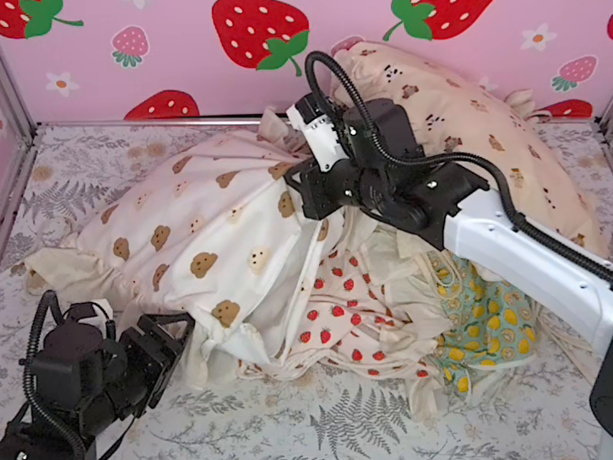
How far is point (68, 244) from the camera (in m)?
1.027
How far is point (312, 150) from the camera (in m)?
0.741
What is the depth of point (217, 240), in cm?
81.3
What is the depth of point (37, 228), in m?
1.084
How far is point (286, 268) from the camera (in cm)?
82.1
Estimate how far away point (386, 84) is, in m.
1.025
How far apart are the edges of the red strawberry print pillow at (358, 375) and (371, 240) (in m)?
0.197
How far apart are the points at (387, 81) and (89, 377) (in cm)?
66.3
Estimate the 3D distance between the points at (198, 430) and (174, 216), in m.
0.302
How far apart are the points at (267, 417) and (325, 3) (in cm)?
69.1
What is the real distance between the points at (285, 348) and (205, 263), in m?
0.154
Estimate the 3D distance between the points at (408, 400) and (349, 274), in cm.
19.6
